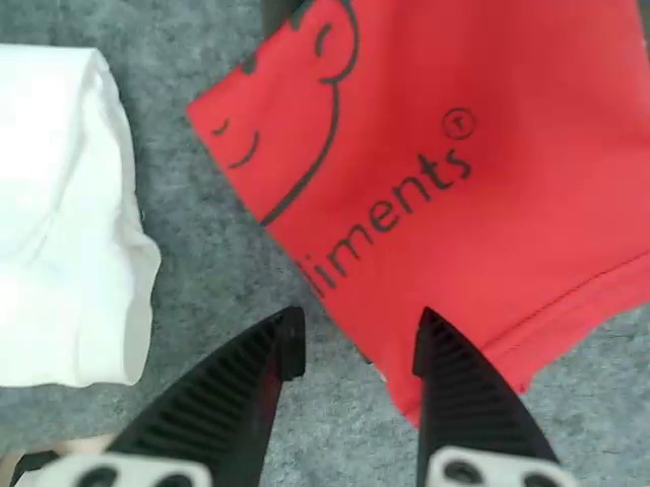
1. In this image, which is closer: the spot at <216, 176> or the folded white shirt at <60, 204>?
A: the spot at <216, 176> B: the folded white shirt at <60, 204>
B
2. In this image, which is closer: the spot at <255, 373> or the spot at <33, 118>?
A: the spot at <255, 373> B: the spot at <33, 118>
A
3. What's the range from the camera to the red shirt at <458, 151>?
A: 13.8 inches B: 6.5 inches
B
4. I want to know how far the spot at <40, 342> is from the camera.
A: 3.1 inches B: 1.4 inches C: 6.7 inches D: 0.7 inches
C
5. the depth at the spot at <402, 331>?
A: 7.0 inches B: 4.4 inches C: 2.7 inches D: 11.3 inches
A
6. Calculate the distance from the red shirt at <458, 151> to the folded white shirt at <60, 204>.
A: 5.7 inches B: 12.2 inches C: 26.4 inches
A
